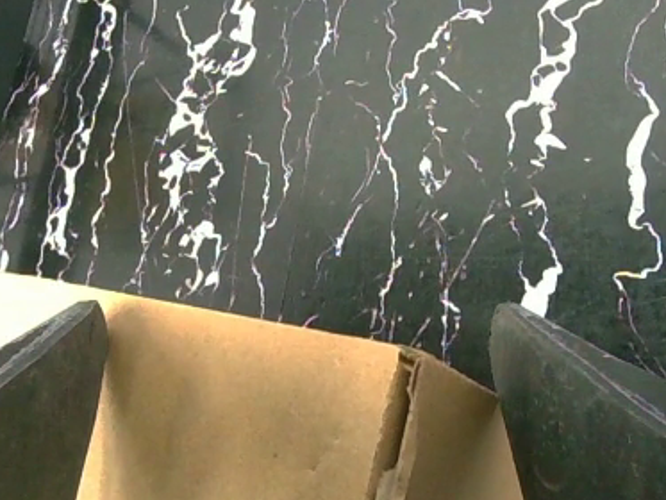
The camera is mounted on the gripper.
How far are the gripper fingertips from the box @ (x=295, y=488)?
40 mm.
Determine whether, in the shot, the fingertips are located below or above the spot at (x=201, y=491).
Above.
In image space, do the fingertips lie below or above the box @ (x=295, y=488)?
Above.
